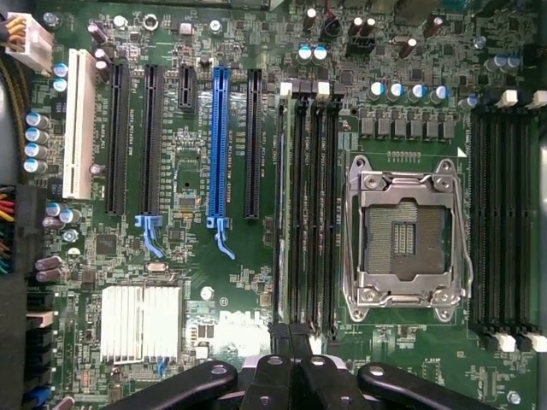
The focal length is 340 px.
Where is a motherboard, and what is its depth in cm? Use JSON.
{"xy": [321, 166], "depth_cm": 20.9}
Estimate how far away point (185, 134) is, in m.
0.21
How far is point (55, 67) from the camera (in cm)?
19.5
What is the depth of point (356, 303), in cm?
20.4
